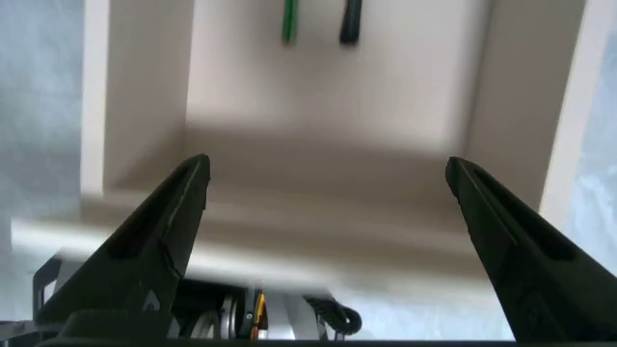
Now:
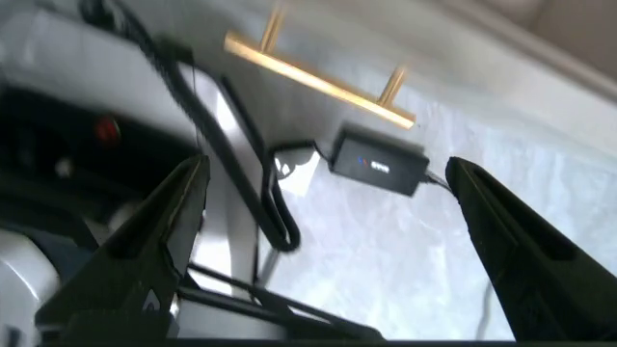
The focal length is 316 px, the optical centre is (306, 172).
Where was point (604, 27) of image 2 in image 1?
[501, 179]
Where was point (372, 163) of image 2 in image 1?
hidden
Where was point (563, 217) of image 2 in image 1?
out of view
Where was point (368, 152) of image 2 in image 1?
hidden
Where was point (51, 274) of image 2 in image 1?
out of view
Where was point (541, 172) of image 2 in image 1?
[591, 222]
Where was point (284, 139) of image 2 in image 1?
hidden
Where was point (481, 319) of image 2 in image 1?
out of view
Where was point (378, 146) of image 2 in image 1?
hidden
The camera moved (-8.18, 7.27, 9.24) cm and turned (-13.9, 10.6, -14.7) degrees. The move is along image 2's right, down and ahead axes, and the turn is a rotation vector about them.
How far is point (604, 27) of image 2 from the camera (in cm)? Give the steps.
Same point in image 1: (501, 179)
Lens distortion: small
Corrected for the turn = (501, 179) rotated by (13.9, -10.6, 14.7) degrees = (431, 143)
Parallax in x = 431 − 604 = -173 px
Pixels from centre = 431 − 306 = 125 px
Depth = (focal length × move right − pixels from centre × move ahead) / parallax = (316 × (-8.18) − 125 × 9.24) / (-173) = (-2584.88 − 1155) / (-173) = -3739.88 / (-173) = 21.6 cm
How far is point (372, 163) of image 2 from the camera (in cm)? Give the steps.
Same point in image 1: hidden, so can't triangulate
Depth by eye ≈ 69.8 cm
